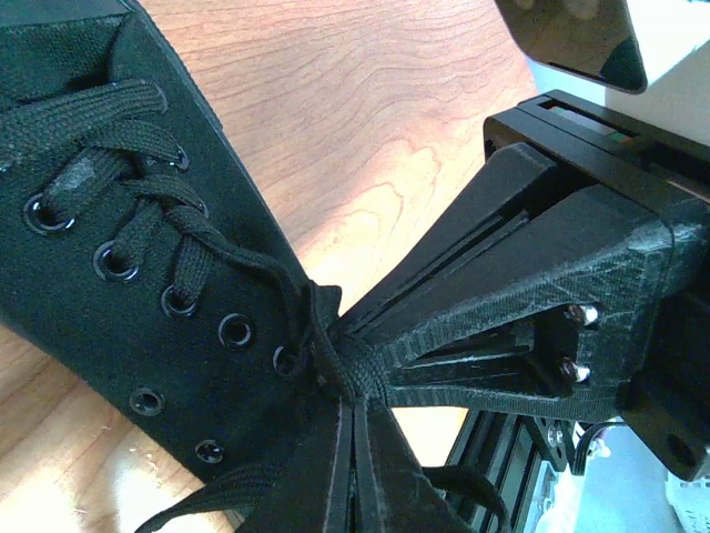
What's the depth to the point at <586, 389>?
0.107 m

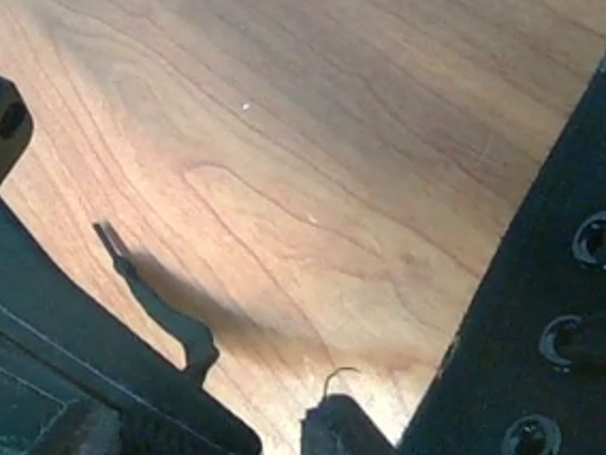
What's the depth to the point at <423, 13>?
0.218 m

